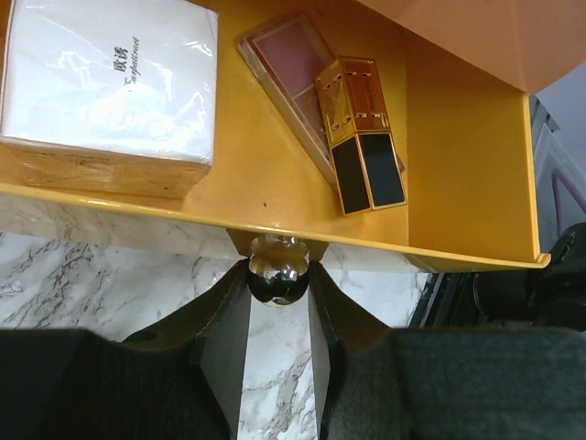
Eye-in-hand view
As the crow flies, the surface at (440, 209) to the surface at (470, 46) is 88 mm.
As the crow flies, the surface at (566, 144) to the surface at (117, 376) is 667 mm.
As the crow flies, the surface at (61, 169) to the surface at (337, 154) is 117 mm.
